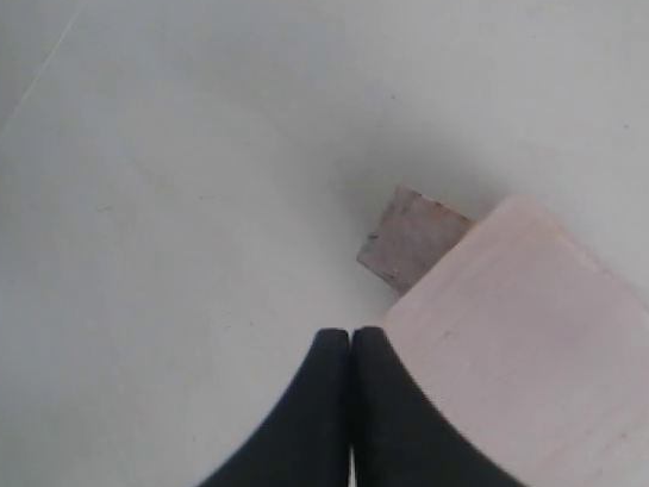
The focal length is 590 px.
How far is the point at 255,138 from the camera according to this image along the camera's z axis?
0.385m

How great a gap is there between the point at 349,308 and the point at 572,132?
0.438 feet

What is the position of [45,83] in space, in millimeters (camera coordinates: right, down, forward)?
(-295, -170, 629)

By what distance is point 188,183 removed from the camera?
0.419 m

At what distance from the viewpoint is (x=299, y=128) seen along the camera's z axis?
1.183 ft

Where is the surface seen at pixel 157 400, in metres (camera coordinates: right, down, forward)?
(-0.102, 0.096, 0.374)

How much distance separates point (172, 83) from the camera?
0.473 m

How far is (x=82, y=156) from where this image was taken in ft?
1.746

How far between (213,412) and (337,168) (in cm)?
15.4

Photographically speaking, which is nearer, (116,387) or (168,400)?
(168,400)

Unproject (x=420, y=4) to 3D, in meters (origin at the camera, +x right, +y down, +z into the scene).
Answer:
(0.055, -0.135, 0.325)

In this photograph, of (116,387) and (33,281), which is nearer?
(116,387)

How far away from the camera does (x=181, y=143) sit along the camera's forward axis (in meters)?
0.440

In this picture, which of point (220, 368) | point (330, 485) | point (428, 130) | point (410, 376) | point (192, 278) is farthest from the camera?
point (192, 278)

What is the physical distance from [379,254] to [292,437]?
0.169 m

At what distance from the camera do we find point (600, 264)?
228 millimetres

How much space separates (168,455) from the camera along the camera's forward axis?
0.354 metres

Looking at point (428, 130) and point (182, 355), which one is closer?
point (428, 130)

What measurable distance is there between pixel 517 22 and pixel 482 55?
22 millimetres

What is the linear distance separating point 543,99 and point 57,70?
0.536 m

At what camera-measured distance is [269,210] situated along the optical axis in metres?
0.357

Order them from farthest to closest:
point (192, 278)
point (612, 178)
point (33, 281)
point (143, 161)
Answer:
point (33, 281) > point (143, 161) > point (192, 278) > point (612, 178)

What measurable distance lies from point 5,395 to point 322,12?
1.286 feet
